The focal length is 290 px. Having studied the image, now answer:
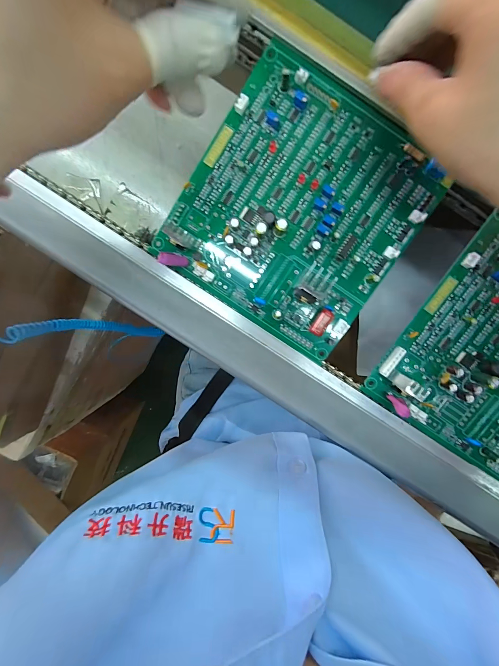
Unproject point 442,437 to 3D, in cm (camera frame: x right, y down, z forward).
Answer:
(17.0, 9.2, 25.2)

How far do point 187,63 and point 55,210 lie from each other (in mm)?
166

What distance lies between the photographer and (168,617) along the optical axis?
0.133 metres

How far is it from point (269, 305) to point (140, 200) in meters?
0.219

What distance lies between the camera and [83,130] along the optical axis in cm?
11.7

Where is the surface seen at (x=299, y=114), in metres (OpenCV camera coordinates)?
(0.039, -0.172, 0.226)

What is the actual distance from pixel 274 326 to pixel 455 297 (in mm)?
151

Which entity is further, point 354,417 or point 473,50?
point 354,417

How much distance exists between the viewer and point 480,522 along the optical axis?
0.812ft

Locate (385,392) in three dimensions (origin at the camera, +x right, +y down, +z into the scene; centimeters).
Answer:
(11.9, 5.2, 25.0)

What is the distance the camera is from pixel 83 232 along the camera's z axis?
9.07 inches

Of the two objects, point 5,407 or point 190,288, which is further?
point 5,407

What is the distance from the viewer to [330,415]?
9.65 inches

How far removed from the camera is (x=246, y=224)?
9.34 inches

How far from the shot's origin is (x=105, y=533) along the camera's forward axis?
0.145 metres

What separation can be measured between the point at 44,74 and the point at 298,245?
0.178 m

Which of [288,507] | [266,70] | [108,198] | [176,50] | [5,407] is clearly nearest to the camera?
[176,50]

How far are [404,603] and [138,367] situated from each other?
933mm

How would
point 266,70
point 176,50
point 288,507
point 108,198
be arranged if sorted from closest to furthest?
point 176,50
point 288,507
point 266,70
point 108,198

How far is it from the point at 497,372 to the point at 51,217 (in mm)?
378

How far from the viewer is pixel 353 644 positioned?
136mm

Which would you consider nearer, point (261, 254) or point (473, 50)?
point (473, 50)

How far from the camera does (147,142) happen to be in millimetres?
331
